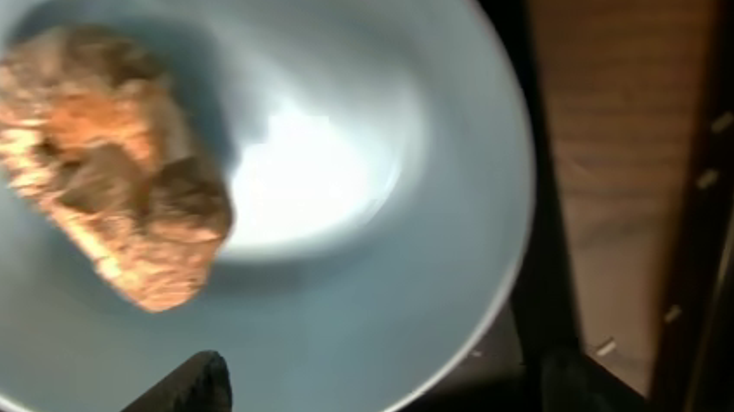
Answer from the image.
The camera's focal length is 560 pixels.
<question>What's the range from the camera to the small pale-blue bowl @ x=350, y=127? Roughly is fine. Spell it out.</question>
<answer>Five inches</answer>
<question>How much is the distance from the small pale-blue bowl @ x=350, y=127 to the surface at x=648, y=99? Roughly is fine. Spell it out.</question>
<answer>Three inches</answer>
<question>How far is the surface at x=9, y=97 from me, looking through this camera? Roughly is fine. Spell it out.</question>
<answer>Four inches</answer>
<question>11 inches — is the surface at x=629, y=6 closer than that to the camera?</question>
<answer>Yep</answer>
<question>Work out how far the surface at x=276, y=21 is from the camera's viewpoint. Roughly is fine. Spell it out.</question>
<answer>Five inches</answer>
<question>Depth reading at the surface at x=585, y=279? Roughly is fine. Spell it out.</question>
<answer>Seven inches</answer>
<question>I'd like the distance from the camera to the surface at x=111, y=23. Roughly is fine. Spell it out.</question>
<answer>Five inches</answer>
